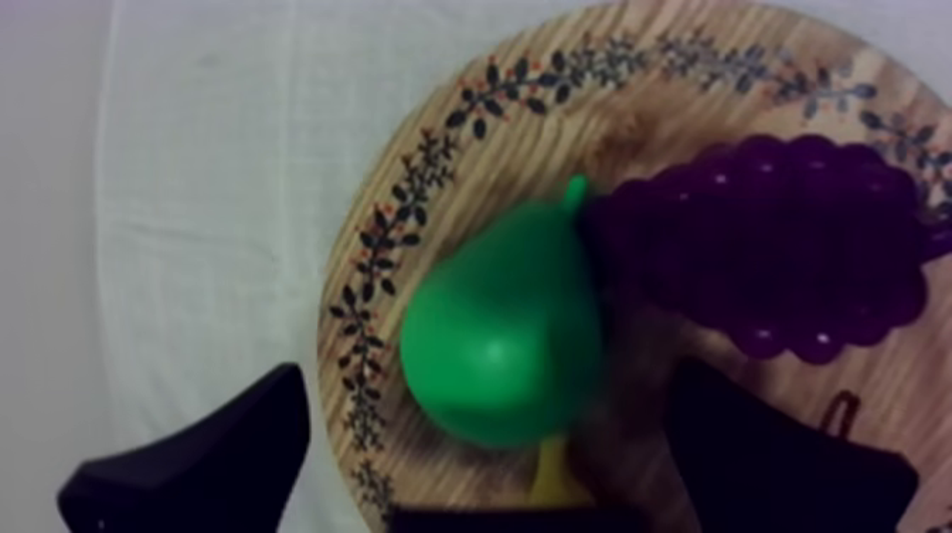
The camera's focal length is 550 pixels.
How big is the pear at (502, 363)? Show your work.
Real size ≈ 7.5 cm
Edges: (488, 227), (512, 447)
Apparent size = √((512 − 488)² + (447 − 227)²) = 221 px
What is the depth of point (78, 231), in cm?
33.0
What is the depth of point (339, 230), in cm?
23.9
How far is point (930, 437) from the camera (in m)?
0.157
